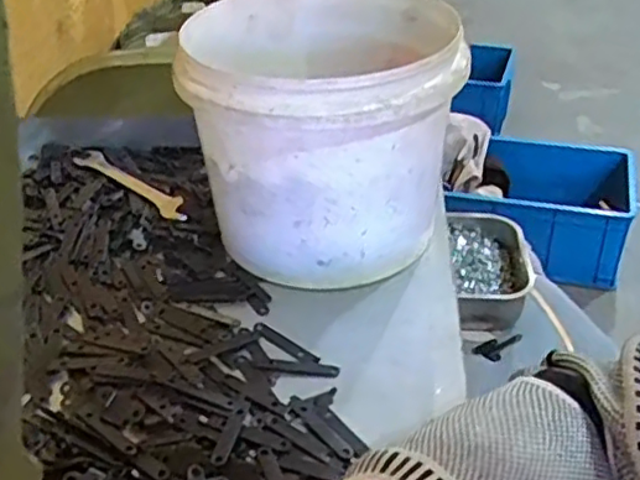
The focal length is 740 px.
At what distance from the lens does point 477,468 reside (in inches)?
11.47

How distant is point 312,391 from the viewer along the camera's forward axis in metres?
0.434

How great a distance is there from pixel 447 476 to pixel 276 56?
0.390m

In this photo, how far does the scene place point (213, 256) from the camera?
1.757ft

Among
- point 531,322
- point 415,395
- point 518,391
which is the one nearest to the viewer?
point 518,391

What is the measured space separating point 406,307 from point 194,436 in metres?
0.167

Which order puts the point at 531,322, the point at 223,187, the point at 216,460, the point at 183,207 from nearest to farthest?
the point at 216,460 < the point at 223,187 < the point at 183,207 < the point at 531,322

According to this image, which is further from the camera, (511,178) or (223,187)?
(511,178)

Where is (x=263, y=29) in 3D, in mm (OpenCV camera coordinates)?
(-44, -164, 576)

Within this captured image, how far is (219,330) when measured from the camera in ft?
1.560

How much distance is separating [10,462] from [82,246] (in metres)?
0.459

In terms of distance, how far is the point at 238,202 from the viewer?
489 mm

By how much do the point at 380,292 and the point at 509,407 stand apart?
0.188 metres

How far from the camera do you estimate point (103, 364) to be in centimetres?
44.5

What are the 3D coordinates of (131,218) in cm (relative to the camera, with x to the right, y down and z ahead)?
(-14.6, -1.7, 57.4)

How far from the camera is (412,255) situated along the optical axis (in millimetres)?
518

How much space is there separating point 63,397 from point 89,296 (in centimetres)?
9.2

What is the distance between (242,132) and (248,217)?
0.068 meters

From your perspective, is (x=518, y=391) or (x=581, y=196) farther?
(x=581, y=196)

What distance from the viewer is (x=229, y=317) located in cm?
48.6

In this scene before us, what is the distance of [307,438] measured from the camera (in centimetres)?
40.4

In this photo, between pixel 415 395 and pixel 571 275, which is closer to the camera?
pixel 415 395

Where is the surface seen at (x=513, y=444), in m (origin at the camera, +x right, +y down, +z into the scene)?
(0.078, 0.083, 0.305)
